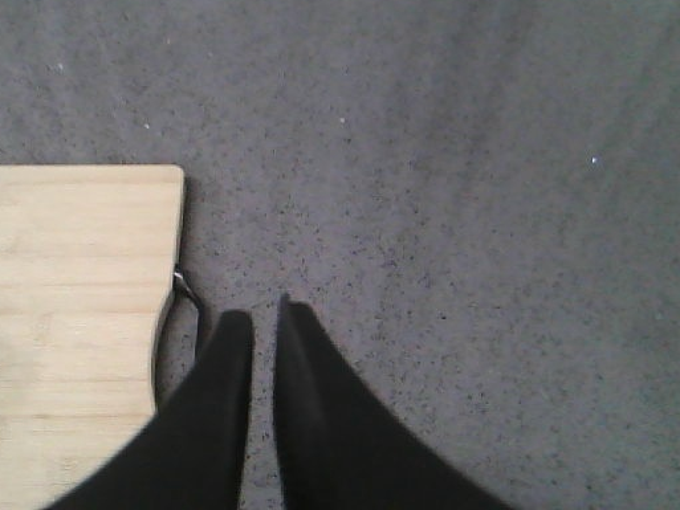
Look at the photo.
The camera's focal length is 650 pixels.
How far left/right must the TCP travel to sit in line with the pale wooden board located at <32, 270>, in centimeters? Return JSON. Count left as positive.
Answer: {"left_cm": 14.2}
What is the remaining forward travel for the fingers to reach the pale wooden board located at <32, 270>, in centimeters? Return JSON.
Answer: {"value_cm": 25.3}
